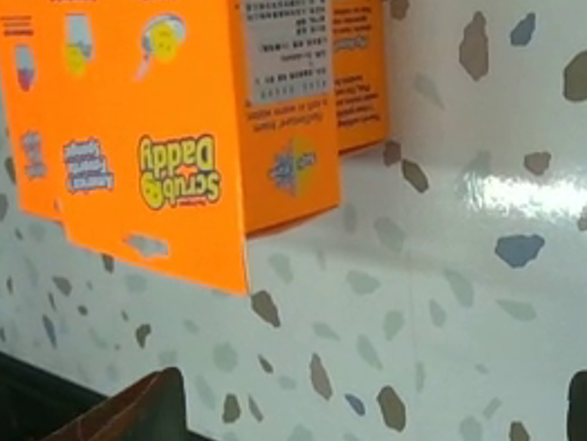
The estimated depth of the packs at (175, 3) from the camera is 25.0 cm.
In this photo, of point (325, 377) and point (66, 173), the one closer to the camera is point (66, 173).
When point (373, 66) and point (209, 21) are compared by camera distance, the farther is point (373, 66).
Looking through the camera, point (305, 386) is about 38.5 cm away.
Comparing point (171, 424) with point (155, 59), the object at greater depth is point (155, 59).
